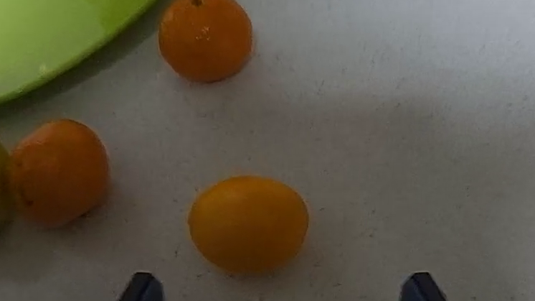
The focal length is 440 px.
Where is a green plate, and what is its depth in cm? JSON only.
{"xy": [22, 10], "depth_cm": 23.7}
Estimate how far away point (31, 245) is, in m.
0.16
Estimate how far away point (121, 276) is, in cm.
15.2
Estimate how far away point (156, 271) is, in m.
0.15
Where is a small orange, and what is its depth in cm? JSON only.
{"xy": [205, 29], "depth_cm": 17.3}
